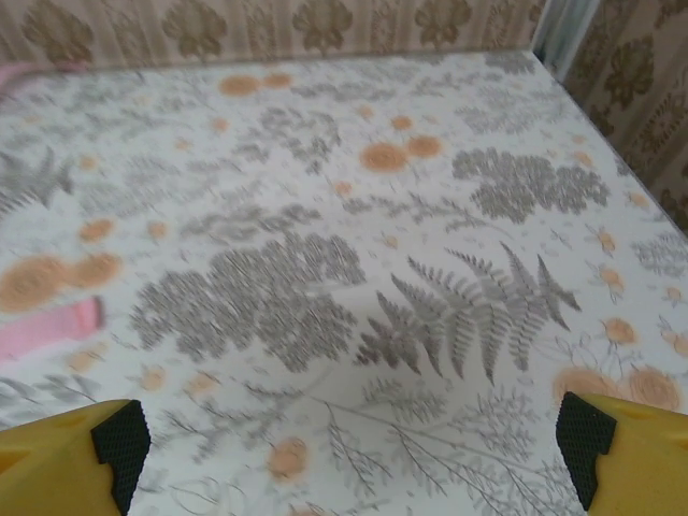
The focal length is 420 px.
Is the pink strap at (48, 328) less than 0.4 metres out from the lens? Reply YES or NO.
YES.
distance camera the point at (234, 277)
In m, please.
Around 0.289 metres.
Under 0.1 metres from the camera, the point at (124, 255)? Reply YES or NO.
NO.
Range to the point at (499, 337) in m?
Roughly 0.266 metres.
